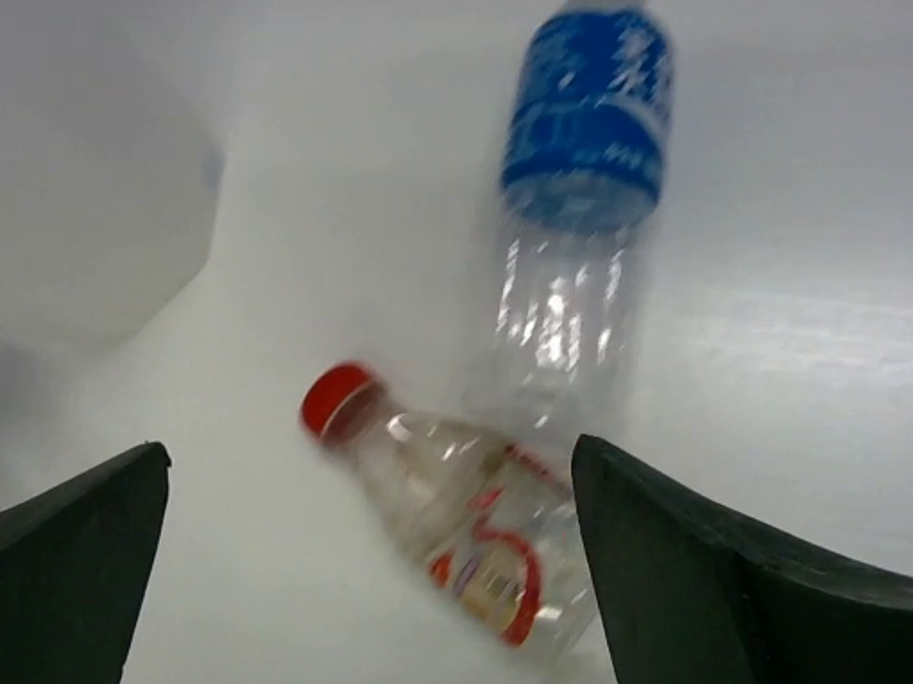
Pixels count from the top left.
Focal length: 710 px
The blue label at (589, 108), as compared with the red cap at (341, 401), is found further to the right in the image.
The way the blue label at (589, 108) must go, vertically in the frame, to land at the red cap at (341, 401) is down.
